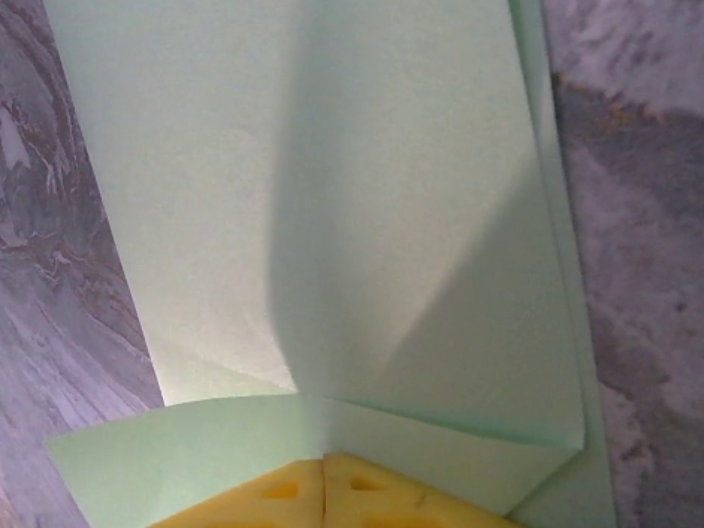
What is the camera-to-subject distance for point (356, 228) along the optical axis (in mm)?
77

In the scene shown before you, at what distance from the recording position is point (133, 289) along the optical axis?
12.9 cm

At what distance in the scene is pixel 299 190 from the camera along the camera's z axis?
0.082 meters

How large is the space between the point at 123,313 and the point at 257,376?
0.173ft

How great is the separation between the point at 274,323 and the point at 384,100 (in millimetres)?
43

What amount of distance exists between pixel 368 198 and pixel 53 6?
3.67 inches

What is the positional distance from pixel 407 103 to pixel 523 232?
19 mm

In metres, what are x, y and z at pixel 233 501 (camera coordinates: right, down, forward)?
(-0.015, 0.031, 0.075)

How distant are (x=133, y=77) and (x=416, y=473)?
0.275 feet

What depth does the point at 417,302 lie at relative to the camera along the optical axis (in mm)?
73

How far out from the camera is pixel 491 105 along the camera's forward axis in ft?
0.194

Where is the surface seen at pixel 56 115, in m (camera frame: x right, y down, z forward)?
(-0.071, -0.035, 0.135)

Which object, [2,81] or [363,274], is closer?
[363,274]

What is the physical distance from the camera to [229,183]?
0.307 feet

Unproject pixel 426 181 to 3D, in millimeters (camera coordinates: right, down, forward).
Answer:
(8, -9, 67)

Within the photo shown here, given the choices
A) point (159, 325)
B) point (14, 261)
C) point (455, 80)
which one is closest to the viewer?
point (455, 80)

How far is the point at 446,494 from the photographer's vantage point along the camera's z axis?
7.7 centimetres

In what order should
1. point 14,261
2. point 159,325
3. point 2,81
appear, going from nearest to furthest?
point 159,325, point 2,81, point 14,261

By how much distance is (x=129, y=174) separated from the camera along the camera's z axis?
0.382 ft

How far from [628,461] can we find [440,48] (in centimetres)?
4.6

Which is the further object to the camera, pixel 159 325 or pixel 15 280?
pixel 15 280

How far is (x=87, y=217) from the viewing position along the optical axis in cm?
13.7

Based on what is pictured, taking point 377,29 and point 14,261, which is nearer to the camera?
point 377,29
